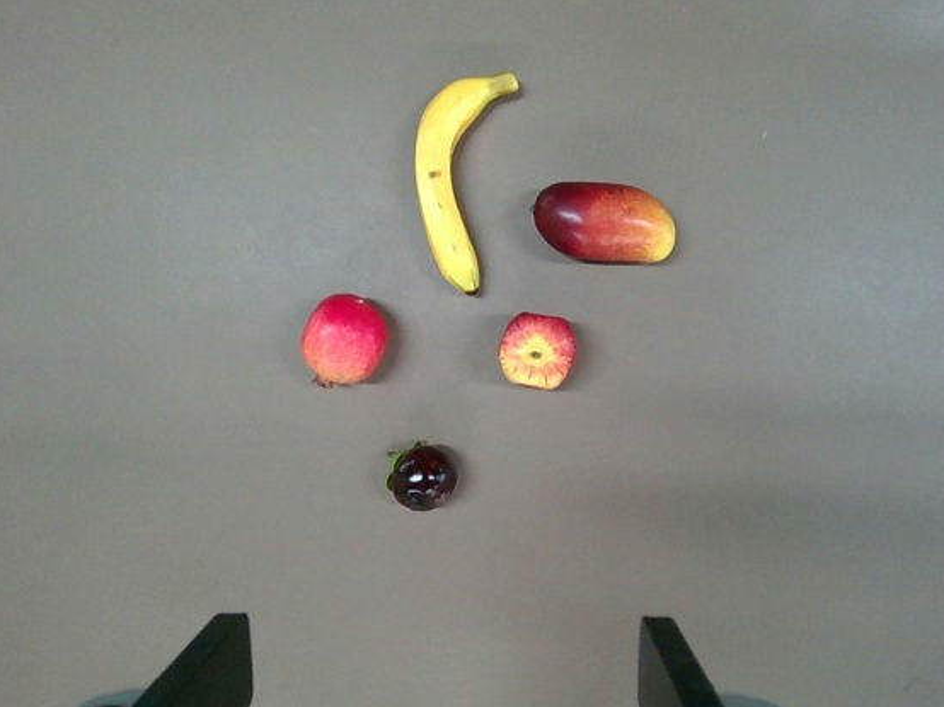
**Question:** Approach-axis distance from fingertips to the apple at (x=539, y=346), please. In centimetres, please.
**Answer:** around 39.9 centimetres

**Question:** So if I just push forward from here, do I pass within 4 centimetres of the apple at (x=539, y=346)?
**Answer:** no

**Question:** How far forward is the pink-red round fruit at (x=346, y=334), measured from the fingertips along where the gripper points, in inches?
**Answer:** around 16.2 inches

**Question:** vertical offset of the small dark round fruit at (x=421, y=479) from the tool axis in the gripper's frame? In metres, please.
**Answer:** down 0.046 metres

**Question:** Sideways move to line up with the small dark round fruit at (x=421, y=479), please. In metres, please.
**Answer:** left 0.048 metres

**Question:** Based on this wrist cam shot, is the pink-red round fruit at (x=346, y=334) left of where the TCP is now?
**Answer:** yes

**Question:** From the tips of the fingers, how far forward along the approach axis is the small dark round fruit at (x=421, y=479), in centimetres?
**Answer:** around 42.9 centimetres

